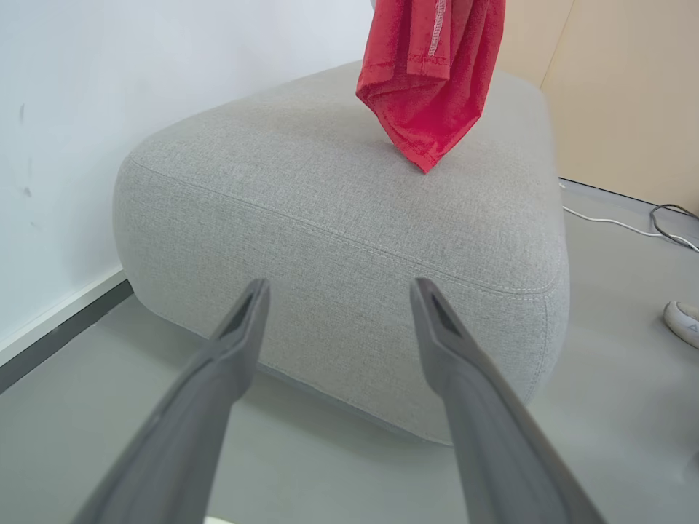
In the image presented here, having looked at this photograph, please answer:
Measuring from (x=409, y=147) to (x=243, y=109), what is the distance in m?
0.251

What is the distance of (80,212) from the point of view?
50.3 cm

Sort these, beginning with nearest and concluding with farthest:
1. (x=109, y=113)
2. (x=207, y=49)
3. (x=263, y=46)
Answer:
1. (x=109, y=113)
2. (x=207, y=49)
3. (x=263, y=46)

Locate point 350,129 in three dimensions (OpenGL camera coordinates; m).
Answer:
(0.002, 0.173, -0.466)

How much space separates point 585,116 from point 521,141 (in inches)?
36.41

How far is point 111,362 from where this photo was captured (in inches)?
20.76

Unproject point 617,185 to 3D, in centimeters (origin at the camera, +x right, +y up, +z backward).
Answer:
(98.8, 28.3, -130.0)

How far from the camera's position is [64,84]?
1.414ft

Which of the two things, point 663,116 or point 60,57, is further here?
point 663,116

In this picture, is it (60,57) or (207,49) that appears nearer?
(60,57)

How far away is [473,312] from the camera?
0.324 m

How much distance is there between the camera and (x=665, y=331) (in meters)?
0.771

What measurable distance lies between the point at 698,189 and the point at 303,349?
1553mm

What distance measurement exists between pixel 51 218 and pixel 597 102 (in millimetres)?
1524

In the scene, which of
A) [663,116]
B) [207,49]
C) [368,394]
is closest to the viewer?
[368,394]

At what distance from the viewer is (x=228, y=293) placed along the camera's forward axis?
0.399 m

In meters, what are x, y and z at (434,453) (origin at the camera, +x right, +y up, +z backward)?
(0.124, -0.278, -0.494)

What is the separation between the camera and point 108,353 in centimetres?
53.8

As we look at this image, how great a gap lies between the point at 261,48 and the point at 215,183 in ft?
1.762

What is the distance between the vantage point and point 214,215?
374 millimetres

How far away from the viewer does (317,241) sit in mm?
351

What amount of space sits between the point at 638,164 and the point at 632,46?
387 mm

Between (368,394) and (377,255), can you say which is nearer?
(377,255)
